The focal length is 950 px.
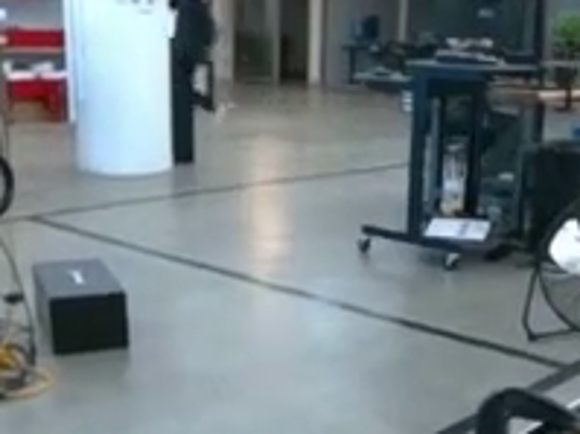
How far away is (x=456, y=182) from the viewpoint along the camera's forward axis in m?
4.441

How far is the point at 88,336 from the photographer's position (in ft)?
11.071

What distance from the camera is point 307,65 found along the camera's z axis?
19.589 feet

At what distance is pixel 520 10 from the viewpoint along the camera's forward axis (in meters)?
4.392

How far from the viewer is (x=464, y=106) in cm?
432.4

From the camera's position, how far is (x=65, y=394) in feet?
9.673

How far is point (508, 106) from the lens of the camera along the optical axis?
4.294 m

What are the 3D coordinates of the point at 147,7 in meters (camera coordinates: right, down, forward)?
(-0.764, -1.123, 5.377)

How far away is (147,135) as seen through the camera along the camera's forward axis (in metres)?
5.494

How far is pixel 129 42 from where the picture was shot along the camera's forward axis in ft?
17.613
